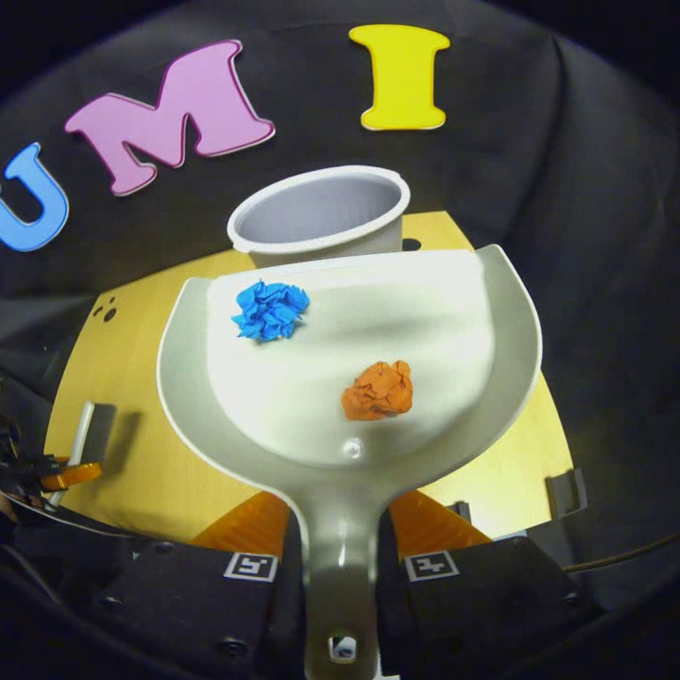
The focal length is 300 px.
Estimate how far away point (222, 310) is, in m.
0.19
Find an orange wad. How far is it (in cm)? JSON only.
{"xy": [377, 390], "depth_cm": 15.4}
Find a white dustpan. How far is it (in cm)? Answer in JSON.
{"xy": [450, 379], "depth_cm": 15.5}
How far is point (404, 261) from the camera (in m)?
0.18
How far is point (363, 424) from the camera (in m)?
0.15
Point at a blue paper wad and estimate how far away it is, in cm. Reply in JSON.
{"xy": [271, 310], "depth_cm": 17.7}
